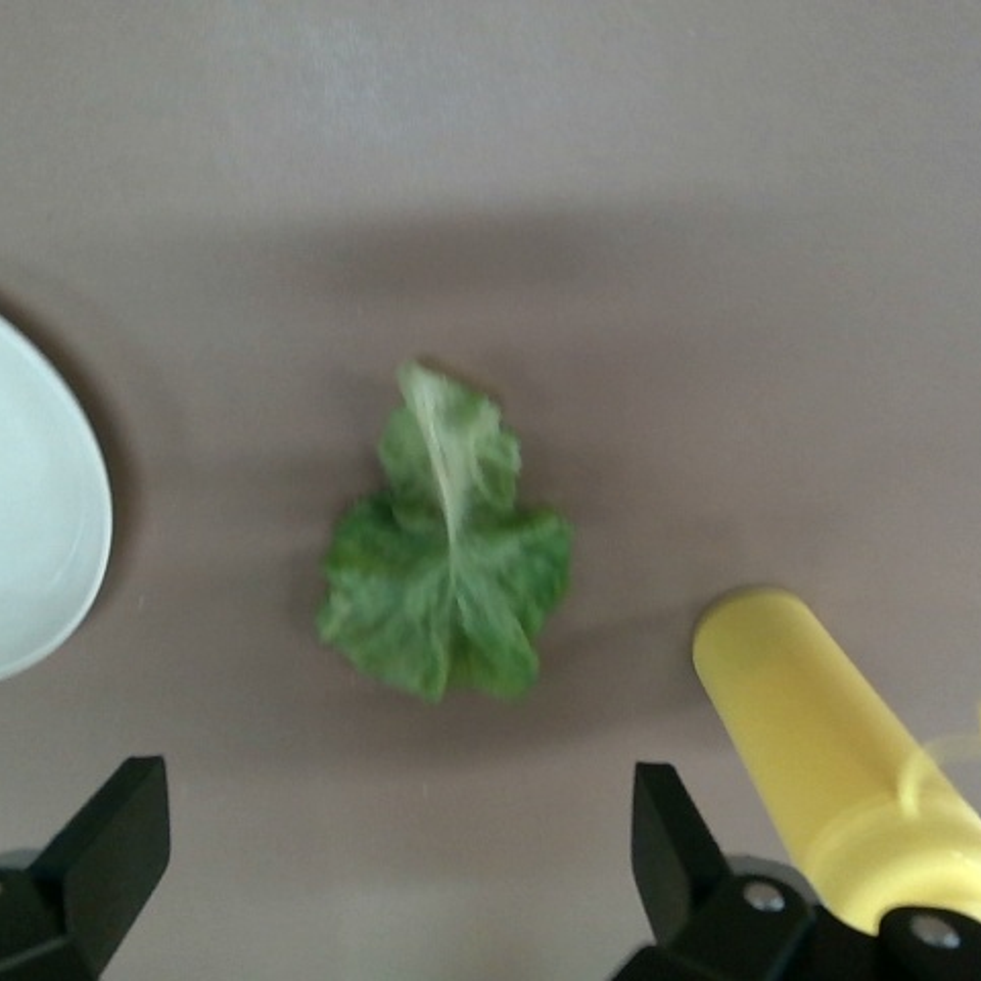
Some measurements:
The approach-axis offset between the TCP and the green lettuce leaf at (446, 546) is 19.6 cm.
